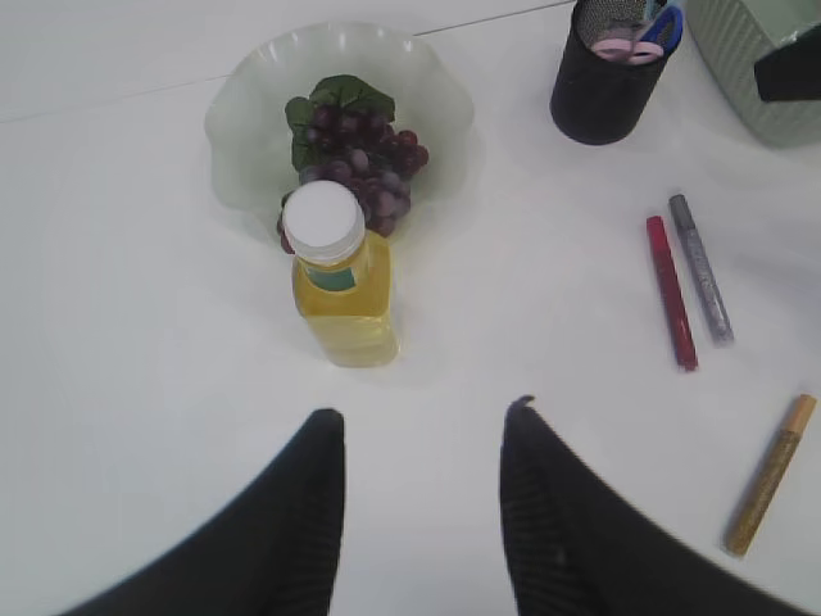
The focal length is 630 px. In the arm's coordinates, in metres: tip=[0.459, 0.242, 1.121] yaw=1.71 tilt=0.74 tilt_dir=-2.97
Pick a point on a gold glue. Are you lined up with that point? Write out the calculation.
Gold glue: at (770, 476)
Spot straight below the gripper: (430, 512)
Error right in the picture ≈ 0.236 m
Error up in the picture ≈ 0.025 m
Picture right, in the arm's axes = (cos(yaw), sin(yaw)) = (cos(1.71), sin(1.71)) = (-0.139, 0.990)
Picture up, in the arm's axes = (-sin(yaw), cos(yaw)) = (-0.990, -0.139)
Move = error right · picture right + error up · picture up = 0.236 · (-0.139, 0.990) + 0.025 · (-0.990, -0.139) = (-0.058, 0.230) m
Goal = tip + move = (0.459, 0.242) + (-0.058, 0.230) = (0.401, 0.472) m
Length of the move = √((-0.058)² + 0.230²) = 0.237 m
Lined up (within 0.02 m)? 0.237 ≥ 0.02, so no
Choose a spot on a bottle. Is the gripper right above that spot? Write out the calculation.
Bottle: at (340, 275)
Spot straight below the gripper: (430, 512)
Error right in the picture ≈ -0.047 m
Error up in the picture ≈ 0.117 m
Picture right, in the arm's axes = (cos(yaw), sin(yaw)) = (cos(1.71), sin(1.71)) = (-0.139, 0.990)
Picture up, in the arm's axes = (-sin(yaw), cos(yaw)) = (-0.990, -0.139)
Move = error right · picture right + error up · picture up = -0.047 · (-0.139, 0.990) + 0.117 · (-0.990, -0.139) = (-0.109, -0.063) m
Goal = tip + move = (0.459, 0.242) + (-0.109, -0.063) = (0.350, 0.179) m
Length of the move = √((-0.109)² + (-0.063)²) = 0.126 m
Lined up (within 0.02 m)? 0.126 ≥ 0.02, so no
